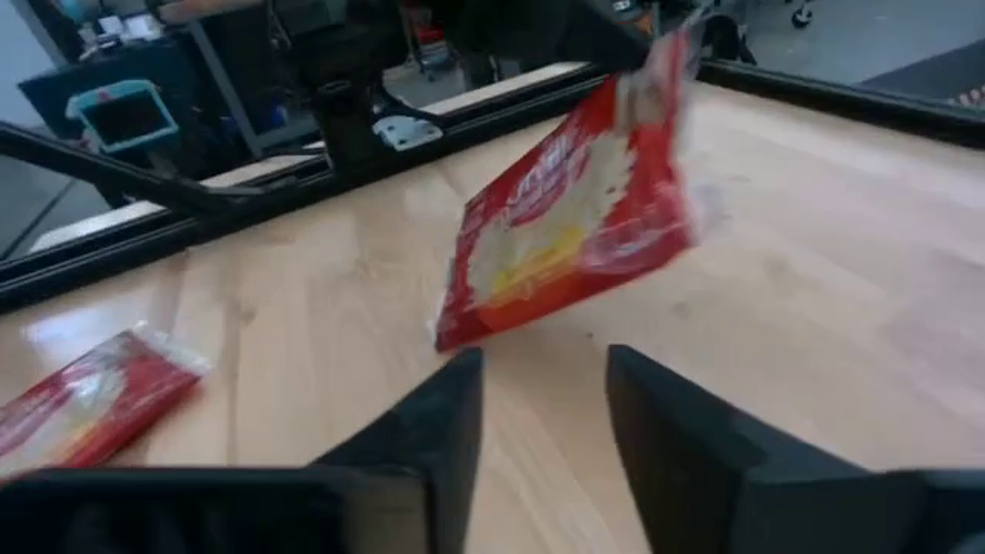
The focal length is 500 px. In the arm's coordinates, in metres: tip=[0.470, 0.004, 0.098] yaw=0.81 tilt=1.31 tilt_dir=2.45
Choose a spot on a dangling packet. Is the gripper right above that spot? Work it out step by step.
Dangling packet: at (573, 231)
Spot straight below the gripper: below the picture
Gap right in the picture ≈ 0.014 m
Gap up in the picture ≈ 0.089 m
Picture right, in the arm's axes = (cos(yaw), sin(yaw)) = (cos(0.81), sin(0.81)) = (0.689, 0.724)
Picture up, in the arm's axes = (-sin(yaw), cos(yaw)) = (-0.724, 0.689)
Move = gap right × picture right + gap up × picture up = 0.014 × (0.689, 0.724) + 0.089 × (-0.724, 0.689) = (-0.055, 0.071) m
Goal = tip + move = (0.470, 0.004) + (-0.055, 0.071) = (0.415, 0.075) m
Length of the move = √((-0.055)² + 0.071²) = 0.090 m
Lined up (within 0.02 m)? 0.090 ≥ 0.02, so no
